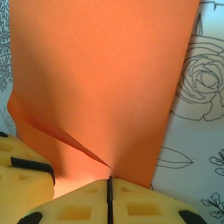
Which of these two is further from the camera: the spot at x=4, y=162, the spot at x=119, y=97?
the spot at x=4, y=162
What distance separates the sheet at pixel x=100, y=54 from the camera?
around 79 millimetres
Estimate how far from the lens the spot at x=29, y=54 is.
around 103 millimetres
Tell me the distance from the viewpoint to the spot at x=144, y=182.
around 84 millimetres
